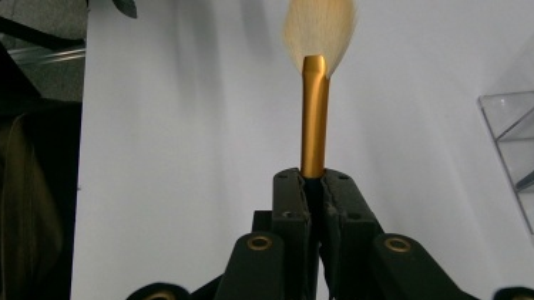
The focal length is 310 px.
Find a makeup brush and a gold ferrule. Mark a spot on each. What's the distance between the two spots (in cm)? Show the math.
Makeup brush: pixel (323, 50), depth ≈ 8.7 cm
Gold ferrule: pixel (315, 81), depth ≈ 8.9 cm
Difference across the image ≈ 0.9 cm
Depth difference = 8.9 − 8.7 = 0.2 cm
Total distance = √(difference across the image² + depth difference²) = √(0.9² + 0.2²) = 0.9 cm
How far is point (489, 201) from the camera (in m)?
0.218
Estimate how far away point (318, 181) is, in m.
0.099
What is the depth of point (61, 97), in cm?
113.5
